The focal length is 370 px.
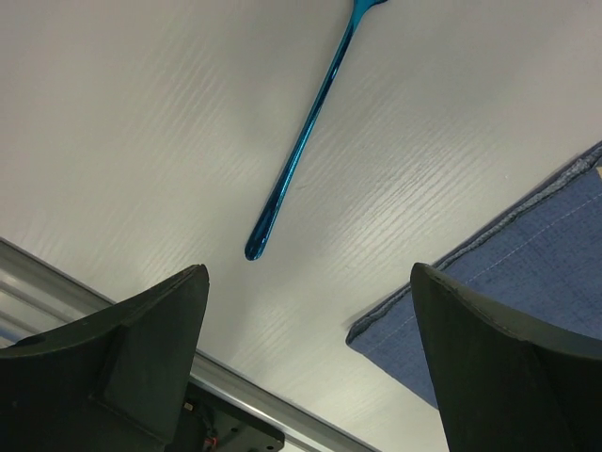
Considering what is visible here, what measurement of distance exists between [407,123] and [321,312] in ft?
0.466

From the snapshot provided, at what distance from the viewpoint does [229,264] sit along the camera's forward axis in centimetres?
24.8

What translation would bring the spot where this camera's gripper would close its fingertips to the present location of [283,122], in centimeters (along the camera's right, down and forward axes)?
(-1.3, -7.5, 5.0)

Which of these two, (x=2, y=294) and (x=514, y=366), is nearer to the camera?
(x=514, y=366)

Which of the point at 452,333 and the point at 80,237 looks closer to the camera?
the point at 452,333

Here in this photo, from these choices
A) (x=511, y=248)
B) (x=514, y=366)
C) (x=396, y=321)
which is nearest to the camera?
(x=514, y=366)

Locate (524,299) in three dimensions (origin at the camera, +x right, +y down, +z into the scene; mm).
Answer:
(149, 50, 247)

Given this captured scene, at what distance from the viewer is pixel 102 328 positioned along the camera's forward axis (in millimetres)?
83

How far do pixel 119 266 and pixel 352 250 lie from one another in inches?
6.32

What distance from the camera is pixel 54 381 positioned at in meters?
0.061

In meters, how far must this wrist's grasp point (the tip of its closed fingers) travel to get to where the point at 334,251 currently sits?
0.091

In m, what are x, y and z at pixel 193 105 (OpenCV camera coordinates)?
(-0.061, -0.065, 0.197)

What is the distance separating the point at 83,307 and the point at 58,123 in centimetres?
13.7

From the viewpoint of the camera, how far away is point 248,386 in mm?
313

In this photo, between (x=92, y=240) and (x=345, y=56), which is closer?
(x=345, y=56)

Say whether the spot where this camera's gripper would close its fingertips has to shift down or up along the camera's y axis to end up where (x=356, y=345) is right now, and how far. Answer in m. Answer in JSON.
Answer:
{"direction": "down", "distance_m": 0.070}

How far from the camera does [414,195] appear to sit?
8.50 inches

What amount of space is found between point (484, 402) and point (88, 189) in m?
0.234

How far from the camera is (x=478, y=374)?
8.9 centimetres

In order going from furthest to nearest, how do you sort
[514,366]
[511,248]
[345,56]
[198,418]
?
[198,418] > [511,248] > [345,56] > [514,366]

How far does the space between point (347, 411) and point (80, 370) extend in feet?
0.978

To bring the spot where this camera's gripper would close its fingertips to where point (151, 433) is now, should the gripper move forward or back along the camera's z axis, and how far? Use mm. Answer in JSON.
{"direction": "back", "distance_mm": 52}

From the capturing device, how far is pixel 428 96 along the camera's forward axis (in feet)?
0.618

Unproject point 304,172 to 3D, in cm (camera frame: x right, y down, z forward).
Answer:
(-0.1, -3.1, 21.3)

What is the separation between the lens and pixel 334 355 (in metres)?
0.286

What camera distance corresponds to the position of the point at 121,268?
0.836 feet

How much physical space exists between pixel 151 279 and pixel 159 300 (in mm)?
170
